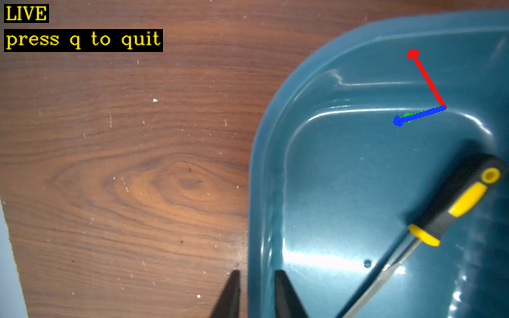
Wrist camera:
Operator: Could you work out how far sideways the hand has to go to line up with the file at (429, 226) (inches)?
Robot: right by 4.5
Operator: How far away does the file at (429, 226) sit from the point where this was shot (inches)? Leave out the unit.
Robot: 4.6
